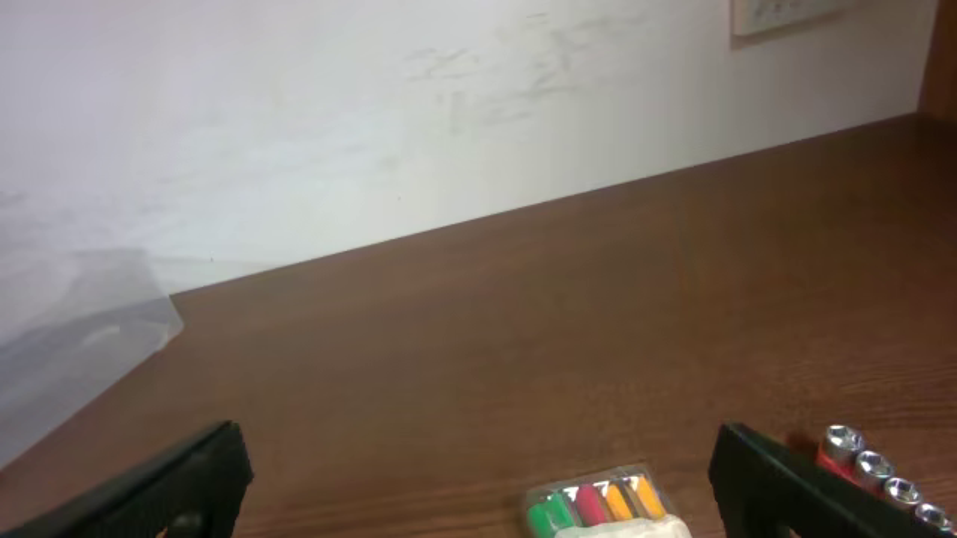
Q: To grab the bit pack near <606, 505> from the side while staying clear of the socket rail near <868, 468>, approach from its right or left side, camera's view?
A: Left.
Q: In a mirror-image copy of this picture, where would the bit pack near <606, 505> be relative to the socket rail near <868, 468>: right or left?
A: Right.
